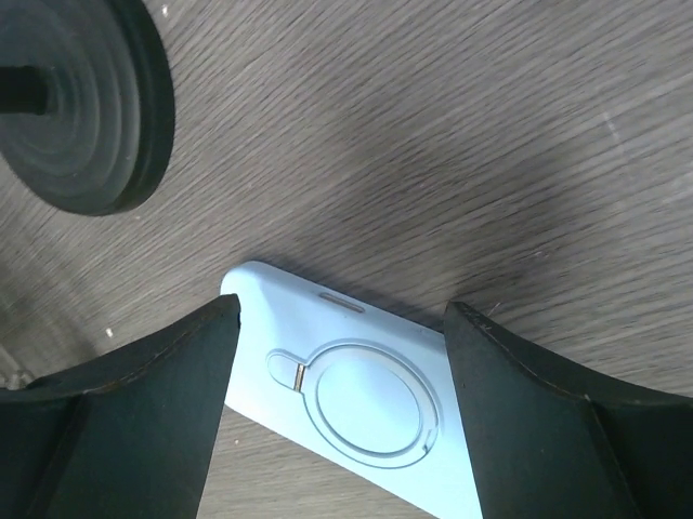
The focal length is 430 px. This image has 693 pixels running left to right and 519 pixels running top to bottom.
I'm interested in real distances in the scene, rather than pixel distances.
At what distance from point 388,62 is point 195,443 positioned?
4.92 inches

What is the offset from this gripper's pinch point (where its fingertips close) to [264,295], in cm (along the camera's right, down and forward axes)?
(-3.0, -0.3, 1.9)

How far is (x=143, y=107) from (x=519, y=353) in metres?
0.159

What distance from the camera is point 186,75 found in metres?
0.166

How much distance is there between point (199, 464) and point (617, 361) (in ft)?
0.425

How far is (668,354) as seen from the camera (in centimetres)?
12.7

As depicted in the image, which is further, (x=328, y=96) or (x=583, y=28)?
(x=328, y=96)

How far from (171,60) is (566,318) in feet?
0.573

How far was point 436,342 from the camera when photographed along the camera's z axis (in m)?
0.149

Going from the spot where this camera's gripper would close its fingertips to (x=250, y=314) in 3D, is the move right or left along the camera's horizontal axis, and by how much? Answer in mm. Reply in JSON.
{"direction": "left", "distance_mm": 37}

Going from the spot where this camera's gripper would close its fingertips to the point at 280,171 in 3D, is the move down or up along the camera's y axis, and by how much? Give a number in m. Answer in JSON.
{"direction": "up", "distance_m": 0.052}

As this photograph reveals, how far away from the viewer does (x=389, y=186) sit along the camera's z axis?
147 mm

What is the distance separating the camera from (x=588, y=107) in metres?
0.116

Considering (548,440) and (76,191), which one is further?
(76,191)

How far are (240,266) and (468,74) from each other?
0.363ft

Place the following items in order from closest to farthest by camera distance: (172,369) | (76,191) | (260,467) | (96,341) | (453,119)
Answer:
(172,369) → (453,119) → (76,191) → (260,467) → (96,341)

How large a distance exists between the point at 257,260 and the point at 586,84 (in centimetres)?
13.2

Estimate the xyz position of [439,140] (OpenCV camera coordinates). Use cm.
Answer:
(2.9, -3.8, 13.5)

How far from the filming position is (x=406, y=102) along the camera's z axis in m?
0.136

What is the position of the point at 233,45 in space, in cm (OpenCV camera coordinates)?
(-4.2, -7.8, 15.4)

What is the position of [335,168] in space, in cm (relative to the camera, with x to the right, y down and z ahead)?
(-0.5, -3.3, 15.3)

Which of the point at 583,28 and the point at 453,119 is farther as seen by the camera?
the point at 453,119

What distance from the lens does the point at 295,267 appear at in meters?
0.174

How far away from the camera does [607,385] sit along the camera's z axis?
0.244ft

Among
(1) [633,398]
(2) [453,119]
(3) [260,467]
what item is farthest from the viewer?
(3) [260,467]

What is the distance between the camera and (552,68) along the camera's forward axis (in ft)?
0.384

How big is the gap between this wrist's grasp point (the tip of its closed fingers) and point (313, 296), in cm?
1.7
